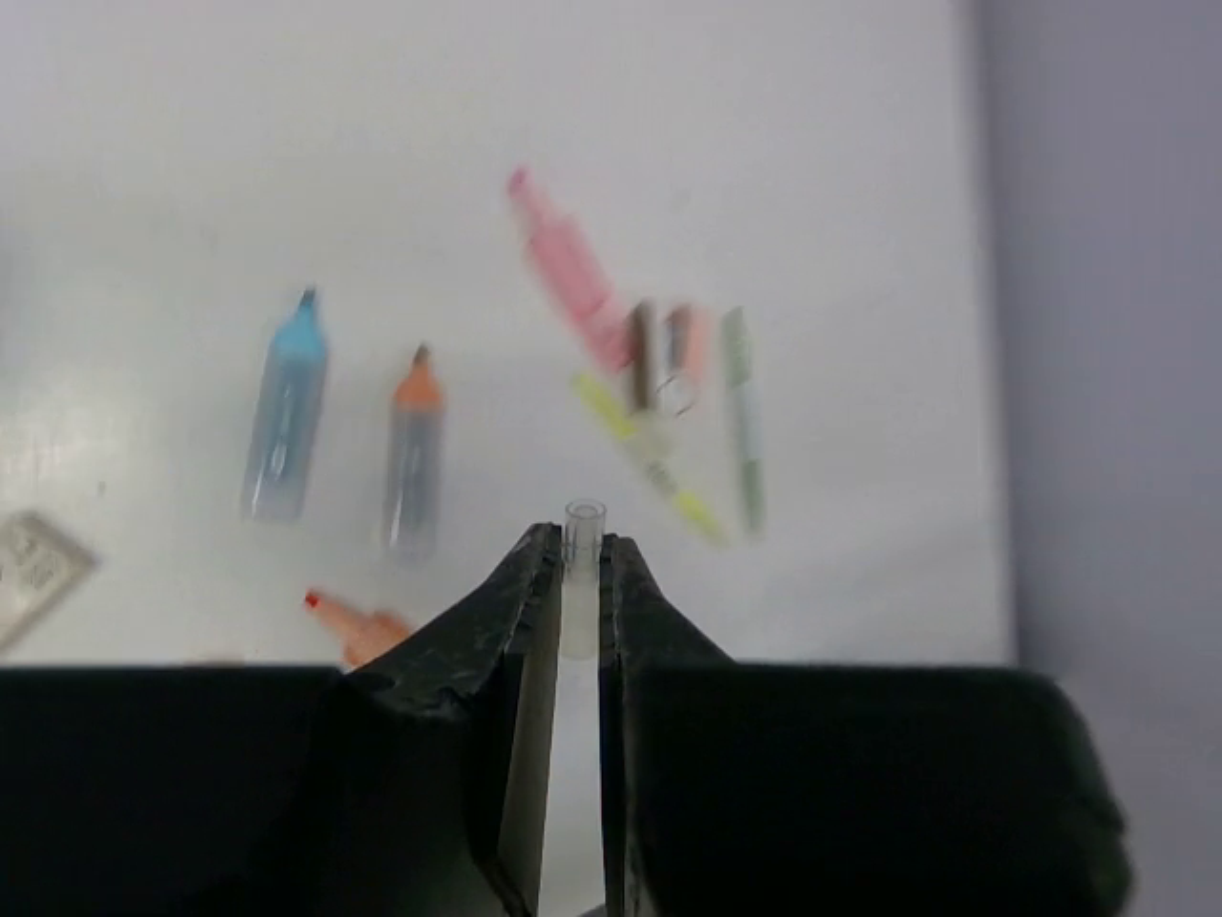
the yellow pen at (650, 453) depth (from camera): 0.44 meters
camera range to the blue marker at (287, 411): 0.33 meters
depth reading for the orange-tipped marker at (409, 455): 0.36 meters
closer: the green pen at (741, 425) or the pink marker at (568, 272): the pink marker
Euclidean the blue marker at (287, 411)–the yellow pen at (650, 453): 0.20 meters
